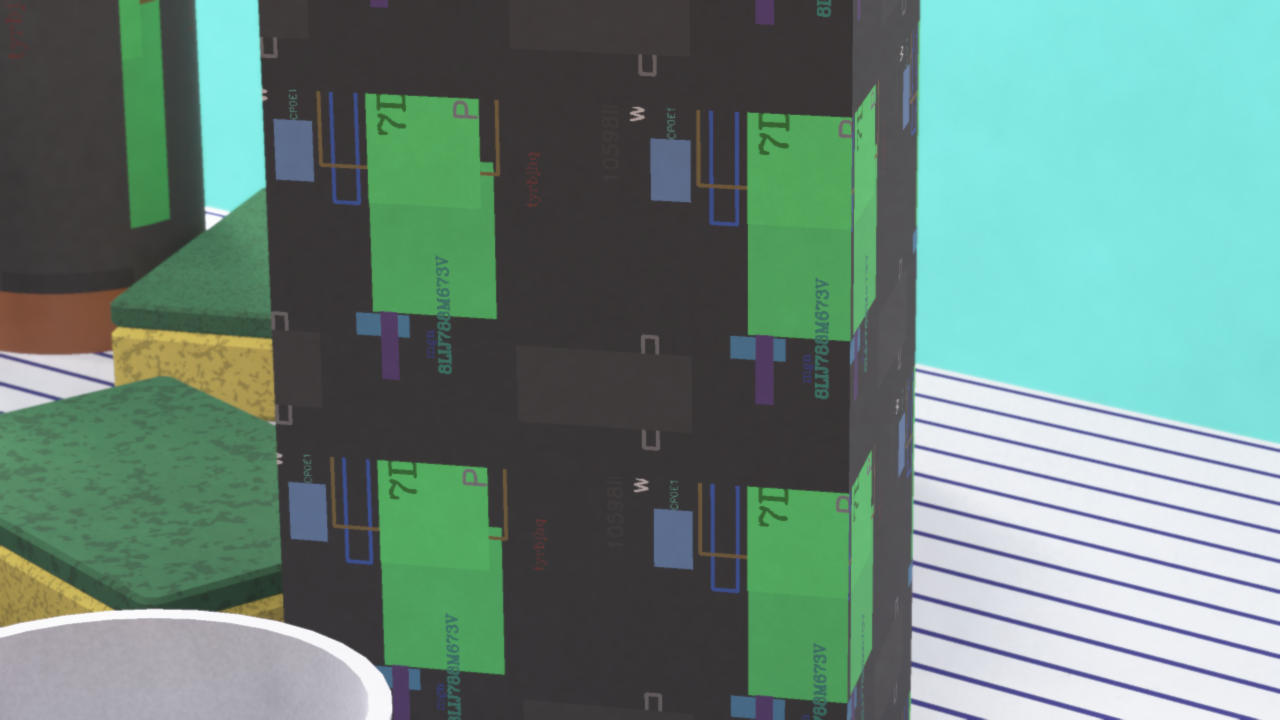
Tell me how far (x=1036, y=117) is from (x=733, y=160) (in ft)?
1.80

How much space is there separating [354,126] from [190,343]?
25.1cm

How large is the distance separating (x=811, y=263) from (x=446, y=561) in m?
0.08

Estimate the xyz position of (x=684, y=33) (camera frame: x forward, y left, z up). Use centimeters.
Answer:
(59.2, -0.7, 5.0)

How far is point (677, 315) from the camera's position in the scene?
23.88 inches

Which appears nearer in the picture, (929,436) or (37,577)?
(37,577)

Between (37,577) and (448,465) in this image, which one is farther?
(37,577)

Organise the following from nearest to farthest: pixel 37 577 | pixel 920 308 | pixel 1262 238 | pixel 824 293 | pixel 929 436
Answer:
pixel 824 293 < pixel 37 577 < pixel 929 436 < pixel 1262 238 < pixel 920 308

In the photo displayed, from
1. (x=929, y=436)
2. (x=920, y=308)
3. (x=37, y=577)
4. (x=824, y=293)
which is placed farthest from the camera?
(x=920, y=308)

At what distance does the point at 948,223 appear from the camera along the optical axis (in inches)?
45.84

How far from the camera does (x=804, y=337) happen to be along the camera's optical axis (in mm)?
603

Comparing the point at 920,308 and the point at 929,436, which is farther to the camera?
the point at 920,308

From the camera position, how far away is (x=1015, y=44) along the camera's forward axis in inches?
44.59

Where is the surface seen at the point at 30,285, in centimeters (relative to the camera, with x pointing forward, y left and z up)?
(89.6, 14.3, 1.7)

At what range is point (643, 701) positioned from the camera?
0.63 meters

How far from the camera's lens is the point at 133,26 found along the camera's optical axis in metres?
0.88

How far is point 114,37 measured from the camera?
2.891ft

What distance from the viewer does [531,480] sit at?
62.1 centimetres

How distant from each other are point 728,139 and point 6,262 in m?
0.34

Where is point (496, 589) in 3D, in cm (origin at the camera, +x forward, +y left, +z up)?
(62.9, 2.4, -3.8)

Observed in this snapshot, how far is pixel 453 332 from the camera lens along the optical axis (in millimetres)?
616

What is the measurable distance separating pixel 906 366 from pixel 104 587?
15.5 cm

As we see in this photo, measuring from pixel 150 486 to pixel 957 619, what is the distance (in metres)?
0.16
